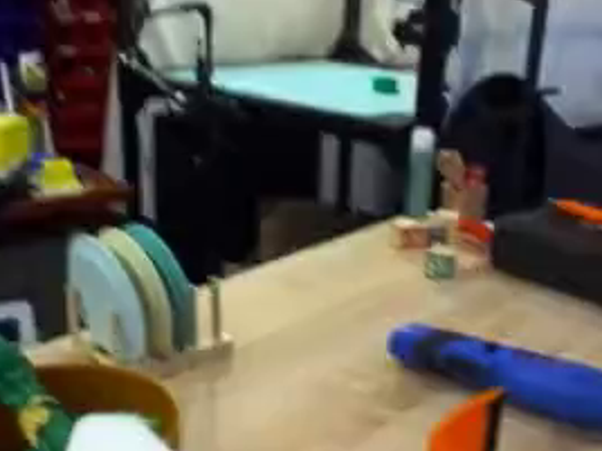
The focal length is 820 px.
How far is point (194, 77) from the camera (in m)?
2.75
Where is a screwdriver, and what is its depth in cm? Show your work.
Pixel: (573, 393)
Endpoints: (511, 402), (527, 351)
Apparent size = √((527 - 511)² + (402 - 351)²) = 53 px
Actual size ≈ 4.2 cm
Depth = focal length × actual size / apparent size = 820 × 4.2 / 53 = 65.0 cm
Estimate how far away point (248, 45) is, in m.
2.89
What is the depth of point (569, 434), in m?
0.61
